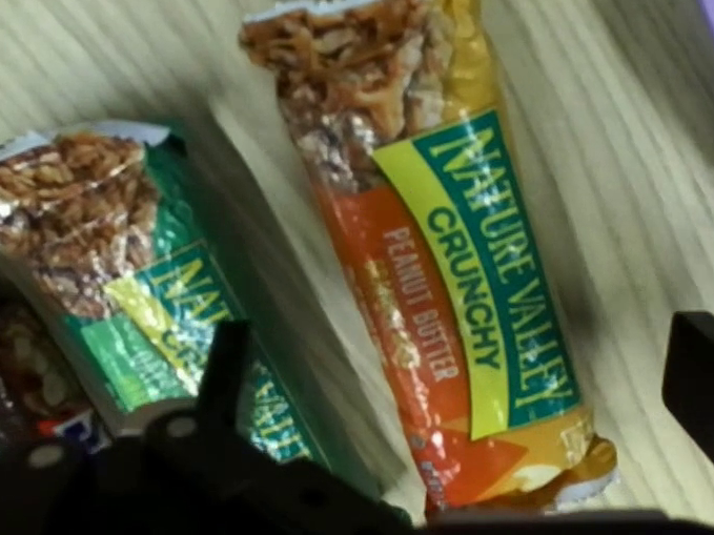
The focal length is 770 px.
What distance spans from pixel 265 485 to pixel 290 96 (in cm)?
8.2

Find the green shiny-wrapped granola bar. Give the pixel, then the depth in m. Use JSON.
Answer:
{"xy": [140, 281], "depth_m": 0.161}

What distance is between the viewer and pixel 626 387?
0.614 feet

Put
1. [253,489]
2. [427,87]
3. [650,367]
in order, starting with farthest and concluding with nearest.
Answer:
[650,367] → [427,87] → [253,489]

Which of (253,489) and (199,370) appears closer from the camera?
(253,489)

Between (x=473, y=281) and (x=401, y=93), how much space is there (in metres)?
0.039

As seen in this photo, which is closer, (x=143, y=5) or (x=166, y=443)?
(x=166, y=443)

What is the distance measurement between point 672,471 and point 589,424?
42mm

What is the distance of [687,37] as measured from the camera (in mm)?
159

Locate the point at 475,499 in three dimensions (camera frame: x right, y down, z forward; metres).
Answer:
(0.026, 0.052, 0.174)

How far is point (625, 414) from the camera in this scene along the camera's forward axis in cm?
19.0

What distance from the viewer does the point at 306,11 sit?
0.141m

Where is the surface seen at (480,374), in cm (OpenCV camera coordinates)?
(2.5, 2.2, 16.0)

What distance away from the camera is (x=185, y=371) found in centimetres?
16.8

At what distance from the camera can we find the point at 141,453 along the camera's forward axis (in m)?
0.111

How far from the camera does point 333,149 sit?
146 mm

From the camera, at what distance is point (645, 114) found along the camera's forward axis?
16.5cm

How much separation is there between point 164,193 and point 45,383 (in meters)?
0.059
